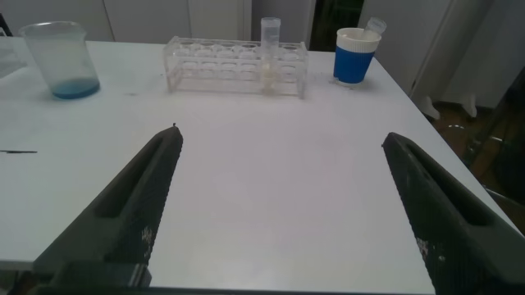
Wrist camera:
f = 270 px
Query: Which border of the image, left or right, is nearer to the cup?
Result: Right
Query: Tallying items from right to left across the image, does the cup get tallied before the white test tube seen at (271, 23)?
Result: Yes
